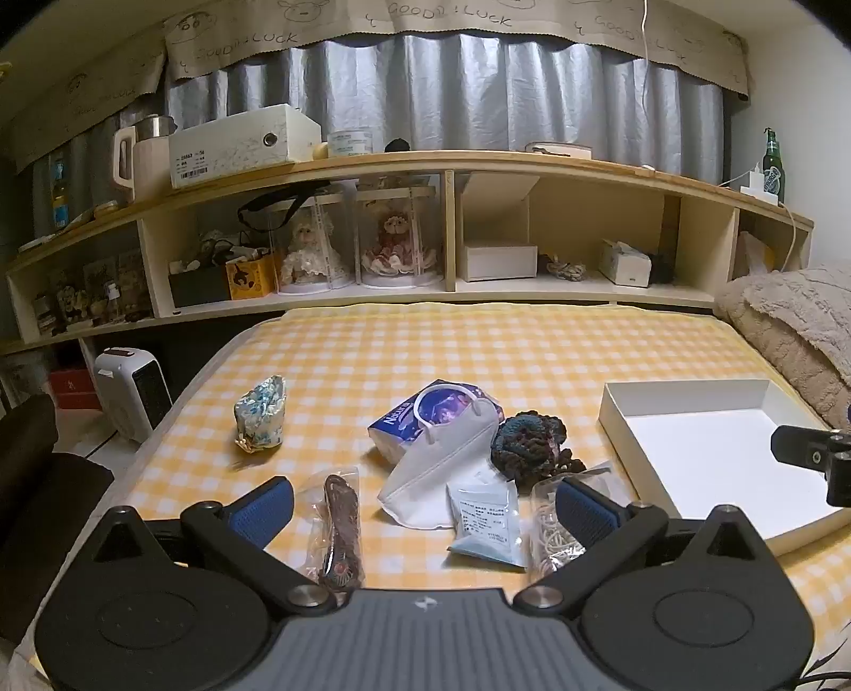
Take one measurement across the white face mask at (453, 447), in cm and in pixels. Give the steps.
True span: about 14.3 cm
Edges: (422, 529), (474, 394)
Apparent span = sqrt((474 - 422)^2 + (529 - 394)^2) = 145 px
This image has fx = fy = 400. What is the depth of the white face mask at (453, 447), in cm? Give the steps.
Depth = focal length * true span / apparent span = 400 * 14.3 / 145 = 39.4 cm
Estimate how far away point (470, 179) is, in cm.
74.1
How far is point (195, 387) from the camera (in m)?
0.523
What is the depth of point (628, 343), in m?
0.645
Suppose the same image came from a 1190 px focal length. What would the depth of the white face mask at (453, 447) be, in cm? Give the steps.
Depth = focal length * true span / apparent span = 1190 * 14.3 / 145 = 117.4 cm
